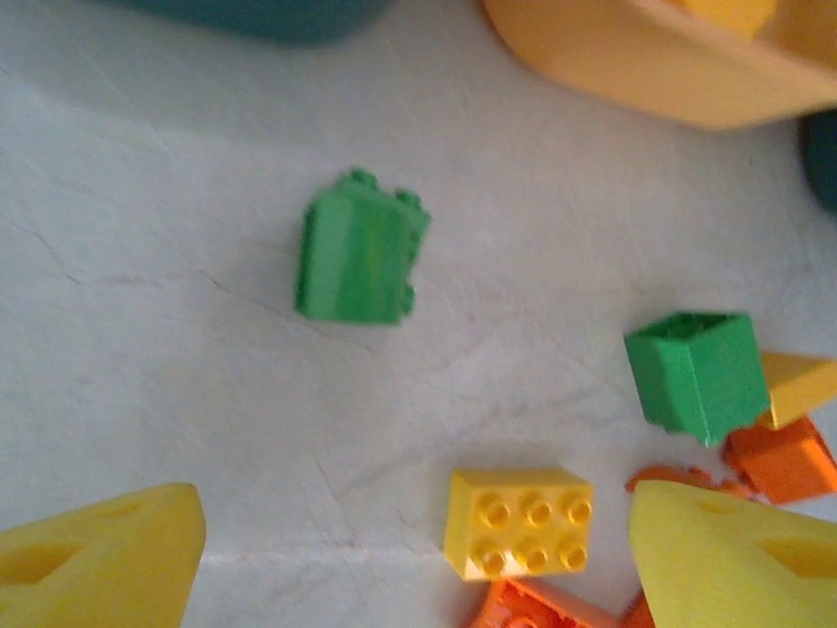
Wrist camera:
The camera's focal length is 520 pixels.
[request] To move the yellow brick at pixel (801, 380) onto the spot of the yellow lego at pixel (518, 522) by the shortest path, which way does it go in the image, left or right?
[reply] left
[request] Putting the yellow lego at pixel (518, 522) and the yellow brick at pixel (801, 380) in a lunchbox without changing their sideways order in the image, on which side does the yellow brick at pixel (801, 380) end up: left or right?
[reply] right
